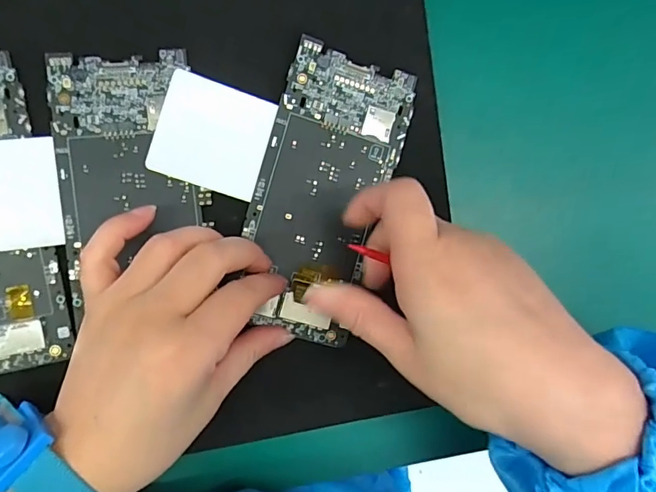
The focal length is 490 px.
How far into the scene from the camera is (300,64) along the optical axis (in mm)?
262

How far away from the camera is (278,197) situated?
0.261 meters

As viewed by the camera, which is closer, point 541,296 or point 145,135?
point 541,296

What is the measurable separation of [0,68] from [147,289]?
13.8 cm

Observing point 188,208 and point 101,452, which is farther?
point 188,208

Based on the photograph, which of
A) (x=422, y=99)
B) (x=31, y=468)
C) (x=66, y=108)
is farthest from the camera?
(x=422, y=99)

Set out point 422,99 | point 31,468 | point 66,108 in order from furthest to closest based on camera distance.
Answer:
1. point 422,99
2. point 66,108
3. point 31,468

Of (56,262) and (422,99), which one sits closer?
(56,262)

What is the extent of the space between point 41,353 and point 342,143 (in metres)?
0.191

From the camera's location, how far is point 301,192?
0.869 ft

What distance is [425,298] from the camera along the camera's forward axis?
0.200 meters

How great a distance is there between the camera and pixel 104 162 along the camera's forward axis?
0.241 m

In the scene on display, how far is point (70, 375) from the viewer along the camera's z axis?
8.20 inches

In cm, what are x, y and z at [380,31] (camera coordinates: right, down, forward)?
(2.9, -12.0, 27.4)

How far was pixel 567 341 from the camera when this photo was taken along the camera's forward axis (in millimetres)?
197

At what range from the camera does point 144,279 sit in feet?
0.680

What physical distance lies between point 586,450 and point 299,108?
202 millimetres

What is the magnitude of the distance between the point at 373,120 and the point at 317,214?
61 mm

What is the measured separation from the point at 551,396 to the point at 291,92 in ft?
0.618

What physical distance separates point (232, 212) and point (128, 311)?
0.081m

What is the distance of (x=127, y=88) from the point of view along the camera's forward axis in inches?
9.60

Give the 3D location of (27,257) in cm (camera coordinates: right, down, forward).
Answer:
(-15.1, 0.6, 23.6)

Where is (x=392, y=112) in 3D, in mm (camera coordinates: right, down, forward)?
(36, -75, 274)
